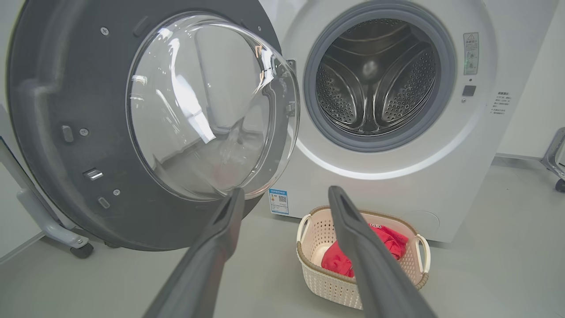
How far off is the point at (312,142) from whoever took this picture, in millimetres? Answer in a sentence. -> Along the camera's viewing axis, the point at (312,142) is 607 millimetres out.
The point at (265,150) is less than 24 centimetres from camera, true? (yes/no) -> no
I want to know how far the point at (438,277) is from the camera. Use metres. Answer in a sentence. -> From the viewpoint of this photo, the point at (438,277) is 0.54 metres away.
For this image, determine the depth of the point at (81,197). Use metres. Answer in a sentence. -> From where the picture was taken, the point at (81,197) is about 0.21 metres away.
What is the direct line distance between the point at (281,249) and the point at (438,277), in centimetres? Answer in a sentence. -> The real-world distance between the point at (281,249) and the point at (438,277) is approximately 41 centimetres.
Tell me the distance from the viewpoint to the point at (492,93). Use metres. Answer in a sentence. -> The z-distance from the camera to the point at (492,93) is 0.41 metres.
